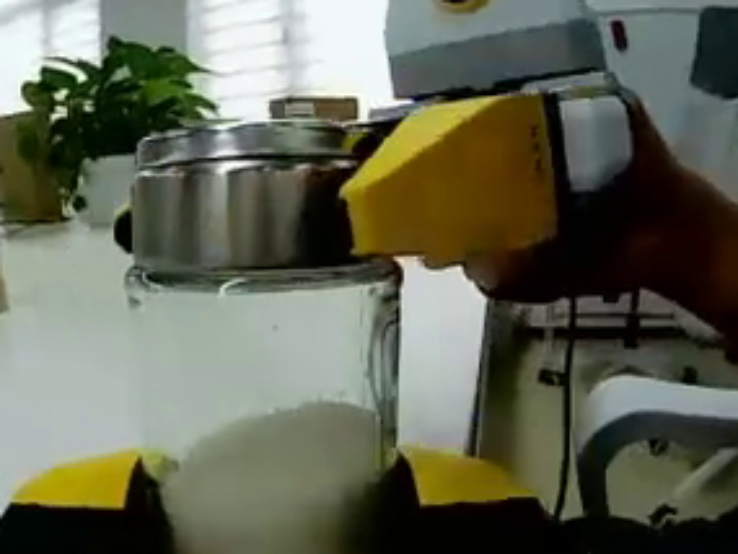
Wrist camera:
Query: Estimate depth: the spot at pixel (231,156). A rough figure will do. Don't use digits.
Result: seven centimetres
Query: Depth estimate for the potted plant at pixel (110,104), please. A rough figure will do. Don't use digits.
Result: eighty-five centimetres
Query: Estimate depth: the steel lid at pixel (234,200). A rough figure will do. Don't use digits.
Result: seven centimetres
Query: how far away is the spot at pixel (288,353) from the camera in this shot
A rough figure will do. Don't use digits.
Result: eight centimetres
Query: How much distance lies between the steel lid at pixel (234,200) and the chair at pixel (674,428), point to point? A rough figure will do. Don't use digits.
Result: thirty-six centimetres
Query: Distance, the potted plant at pixel (110,104) to the spot at pixel (231,156)? A rough figure will do. Don't use digits.
Result: ninety-three centimetres
Query: Who's farther from the camera here, the spot at pixel (451,361) or the chair at pixel (674,428)?
Result: the chair at pixel (674,428)
Query: Which of the spot at pixel (558,27) and the spot at pixel (86,218) is at the front, depth-wise?
Result: the spot at pixel (558,27)
